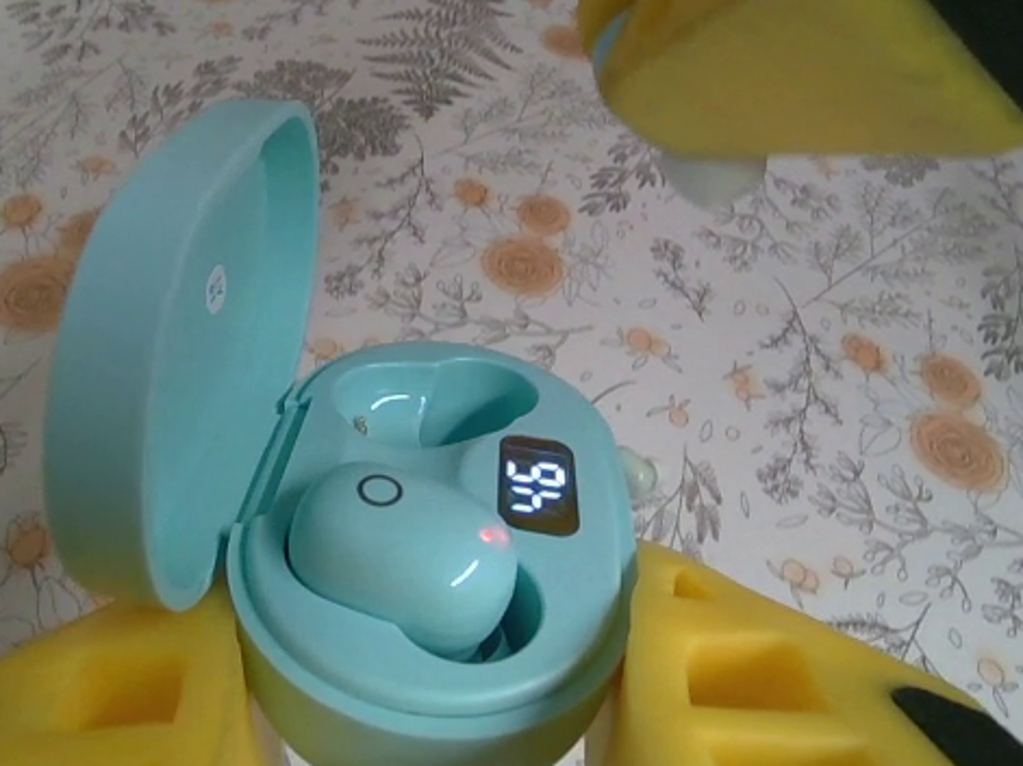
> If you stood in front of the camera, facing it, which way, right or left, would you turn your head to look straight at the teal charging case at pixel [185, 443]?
right
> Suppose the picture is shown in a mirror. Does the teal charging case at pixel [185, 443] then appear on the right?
yes
